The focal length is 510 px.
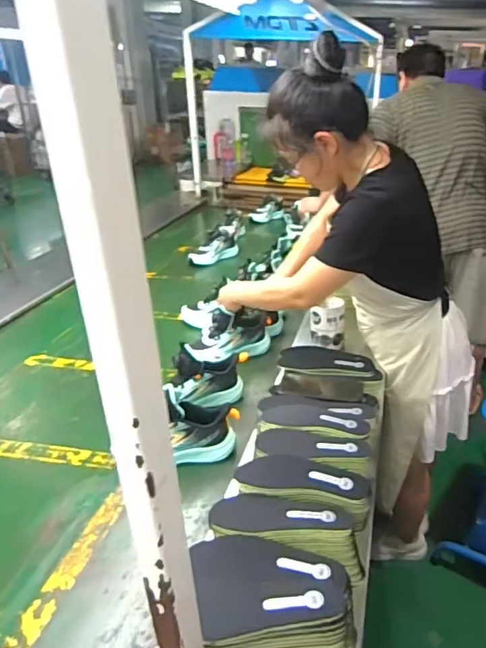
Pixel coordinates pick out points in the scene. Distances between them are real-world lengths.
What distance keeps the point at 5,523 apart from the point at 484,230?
157.8cm

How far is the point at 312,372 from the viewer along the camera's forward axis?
1051mm

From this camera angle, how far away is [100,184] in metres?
0.266

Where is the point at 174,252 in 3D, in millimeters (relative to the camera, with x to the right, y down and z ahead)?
(-243, -279, 2029)

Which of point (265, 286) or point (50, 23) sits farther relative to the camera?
point (265, 286)

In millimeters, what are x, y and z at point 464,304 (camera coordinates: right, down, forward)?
(810, -75, 1755)

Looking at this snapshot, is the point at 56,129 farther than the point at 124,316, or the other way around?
the point at 124,316

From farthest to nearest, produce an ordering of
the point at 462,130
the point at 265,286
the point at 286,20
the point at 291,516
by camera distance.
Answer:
1. the point at 286,20
2. the point at 462,130
3. the point at 265,286
4. the point at 291,516

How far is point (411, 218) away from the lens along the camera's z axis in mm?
1018

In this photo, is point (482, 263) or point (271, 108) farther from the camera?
point (482, 263)

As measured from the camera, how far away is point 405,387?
111.7 centimetres

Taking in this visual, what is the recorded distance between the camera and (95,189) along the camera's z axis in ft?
0.863

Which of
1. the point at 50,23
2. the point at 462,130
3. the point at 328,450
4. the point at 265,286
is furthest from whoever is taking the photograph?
the point at 462,130

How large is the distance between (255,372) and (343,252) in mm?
382

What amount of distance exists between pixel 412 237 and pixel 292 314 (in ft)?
1.625

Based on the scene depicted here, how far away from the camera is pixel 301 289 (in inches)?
39.12

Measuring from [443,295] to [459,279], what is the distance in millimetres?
689

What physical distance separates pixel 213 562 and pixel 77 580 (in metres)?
0.260

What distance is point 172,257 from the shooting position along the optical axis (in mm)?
1996

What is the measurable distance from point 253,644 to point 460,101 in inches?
65.77

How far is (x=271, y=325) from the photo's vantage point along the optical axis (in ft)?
4.352

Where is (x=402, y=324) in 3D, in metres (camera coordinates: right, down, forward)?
(0.365, -0.002, 1.110)

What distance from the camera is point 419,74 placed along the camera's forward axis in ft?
5.706
